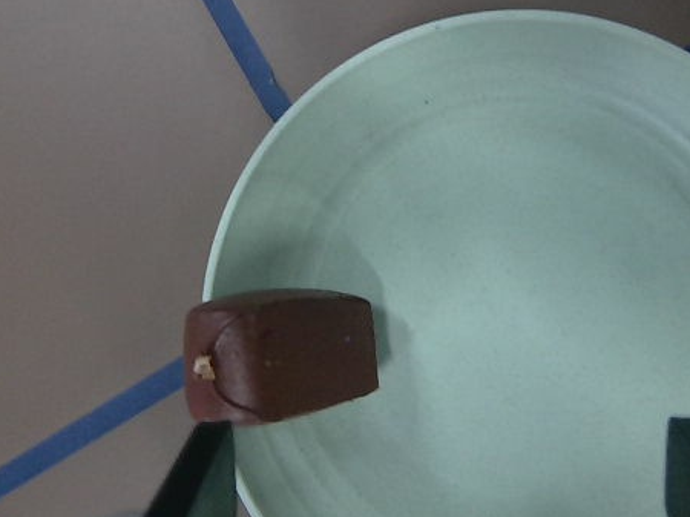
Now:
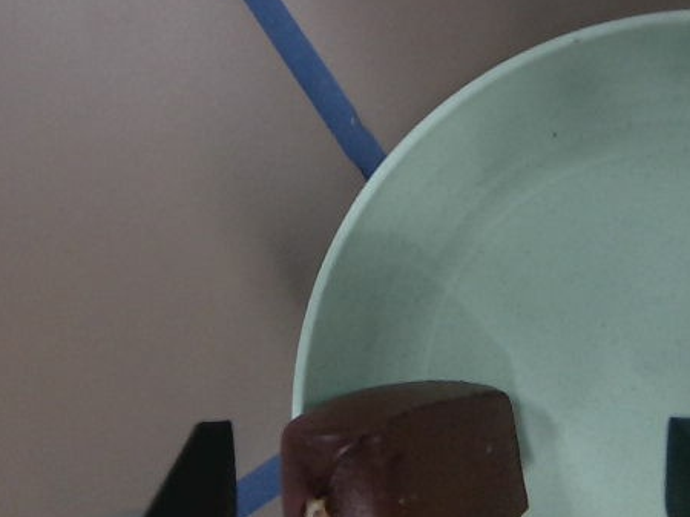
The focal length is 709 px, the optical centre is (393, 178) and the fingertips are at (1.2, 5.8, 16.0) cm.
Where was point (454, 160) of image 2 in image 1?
[343, 117]
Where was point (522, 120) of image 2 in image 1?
[399, 88]
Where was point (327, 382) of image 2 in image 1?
[232, 286]
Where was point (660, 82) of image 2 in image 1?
[507, 65]
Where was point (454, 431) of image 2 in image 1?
[318, 321]
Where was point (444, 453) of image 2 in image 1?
[307, 335]
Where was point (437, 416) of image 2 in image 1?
[304, 308]
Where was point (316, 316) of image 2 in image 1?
[224, 235]
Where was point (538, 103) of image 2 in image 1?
[412, 76]
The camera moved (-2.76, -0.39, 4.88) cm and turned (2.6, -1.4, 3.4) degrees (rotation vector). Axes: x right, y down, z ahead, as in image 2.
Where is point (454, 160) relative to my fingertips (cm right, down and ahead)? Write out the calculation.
In image 1: (343, 117)
Lens distortion: small
With the camera's turn undone = (343, 117) rotated by (-2.6, 1.4, -3.4) degrees = (358, 152)
Parallax in x = 358 - 454 = -96 px
Pixels from centre = 358 - 393 = -35 px
Depth = (focal length * move right - pixels from centre * move ahead) / parallax = (709 * (-2.76) - (-35) * 4.88) / (-96) = (-1956.84 - (-170.8)) / (-96) = -1786.04 / (-96) = 18.6 cm
Right of the camera = (x - centre x) * depth / focal length = (454 - 393) * 18.6 / 709 = 1.6 cm
Down from the camera = (y - centre y) * depth / focal length = (160 - 178) * 18.6 / 709 = -0.5 cm
Offset = (right, down, depth) - fingertips = (1.6, -0.5, 18.6) - (1.2, 5.8, 16.0) = (0.4, -6.3, 2.6) cm
Would closing now pinch that exact spot? no
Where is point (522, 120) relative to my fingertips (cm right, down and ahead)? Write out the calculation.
In image 1: (399, 88)
Lens distortion: small
With the camera's turn undone = (399, 88) rotated by (-2.6, 1.4, -3.4) degrees = (412, 120)
Parallax in x = 412 - 522 = -110 px
Pixels from centre = 412 - 393 = 19 px
Depth = (focal length * move right - pixels from centre * move ahead) / parallax = (709 * (-2.76) - 19 * 4.88) / (-110) = (-1956.84 - 92.72) / (-110) = -2049.56 / (-110) = 18.6 cm
Right of the camera = (x - centre x) * depth / focal length = (522 - 393) * 18.6 / 709 = 3.4 cm
Down from the camera = (y - centre y) * depth / focal length = (120 - 178) * 18.6 / 709 = -1.5 cm
Offset = (right, down, depth) - fingertips = (3.4, -1.5, 18.6) - (1.2, 5.8, 16.0) = (2.2, -7.3, 2.6) cm
Would closing now pinch that exact spot? no
